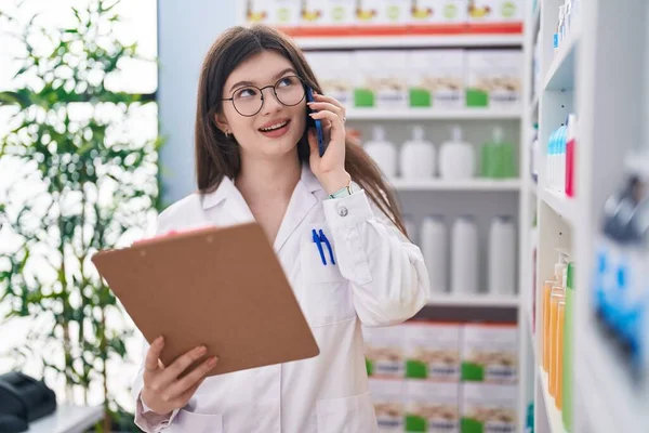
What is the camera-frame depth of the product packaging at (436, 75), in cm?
317.2
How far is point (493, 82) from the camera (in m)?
3.15
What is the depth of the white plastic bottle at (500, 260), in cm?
321.5
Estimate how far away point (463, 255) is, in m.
3.23
